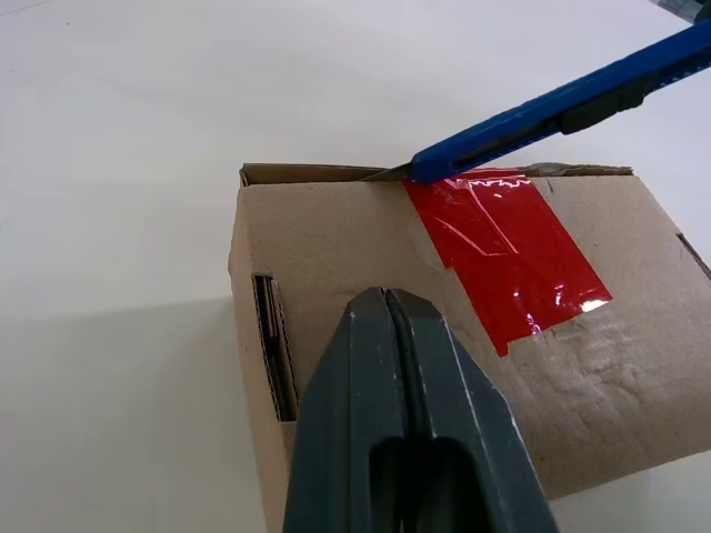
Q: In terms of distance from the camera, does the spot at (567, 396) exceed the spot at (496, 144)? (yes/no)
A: No
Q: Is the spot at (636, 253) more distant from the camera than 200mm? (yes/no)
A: No
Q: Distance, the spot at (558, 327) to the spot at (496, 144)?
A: 52mm
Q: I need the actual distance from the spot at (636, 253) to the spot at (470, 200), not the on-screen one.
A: 53mm
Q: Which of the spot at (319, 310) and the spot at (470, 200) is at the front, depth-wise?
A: The spot at (319, 310)
